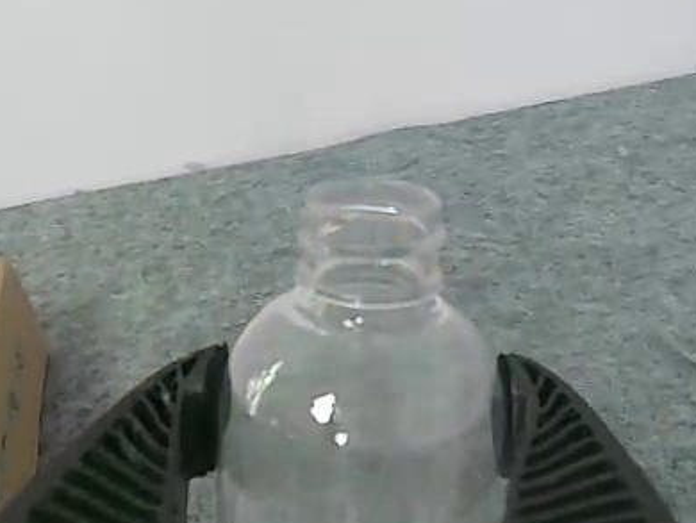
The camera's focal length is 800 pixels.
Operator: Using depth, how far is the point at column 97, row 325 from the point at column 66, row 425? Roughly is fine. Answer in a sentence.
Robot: The distance of the point at column 97, row 325 from the point at column 66, row 425 is about 6 cm.
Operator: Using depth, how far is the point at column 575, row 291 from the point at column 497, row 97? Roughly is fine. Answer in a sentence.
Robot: The distance of the point at column 575, row 291 from the point at column 497, row 97 is about 17 cm.
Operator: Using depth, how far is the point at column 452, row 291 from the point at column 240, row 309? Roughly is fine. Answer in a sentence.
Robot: The distance of the point at column 452, row 291 from the point at column 240, row 309 is about 10 cm.
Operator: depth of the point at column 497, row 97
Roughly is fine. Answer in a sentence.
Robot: Looking through the camera, the point at column 497, row 97 is about 48 cm away.
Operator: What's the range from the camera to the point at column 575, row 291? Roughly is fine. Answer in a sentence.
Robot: Relative to the camera, the point at column 575, row 291 sits at a depth of 35 cm.
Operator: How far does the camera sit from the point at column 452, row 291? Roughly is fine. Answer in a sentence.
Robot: The camera depth at the point at column 452, row 291 is 36 cm.
